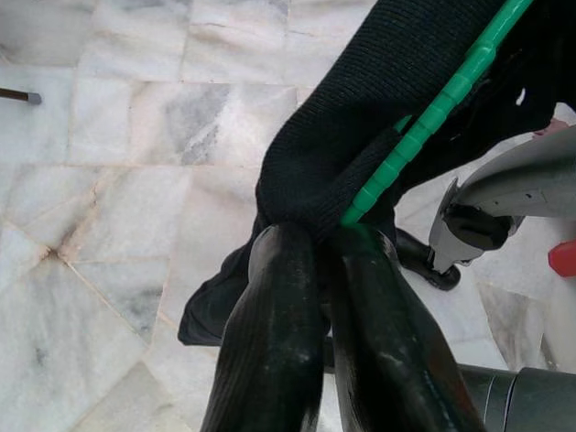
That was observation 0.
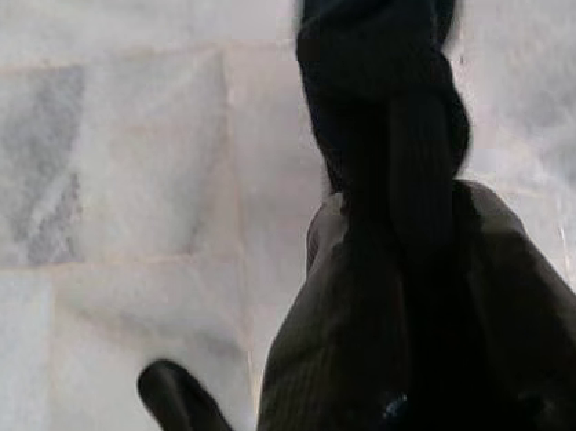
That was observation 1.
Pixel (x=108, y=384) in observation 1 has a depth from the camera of 27 in.
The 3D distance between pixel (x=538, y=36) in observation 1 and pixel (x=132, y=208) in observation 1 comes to 19 in.
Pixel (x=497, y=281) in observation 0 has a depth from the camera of 30 in.
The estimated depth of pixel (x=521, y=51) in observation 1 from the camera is 23 in.
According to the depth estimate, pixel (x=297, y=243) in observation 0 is 3 in from the camera.
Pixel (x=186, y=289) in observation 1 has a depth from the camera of 26 in.
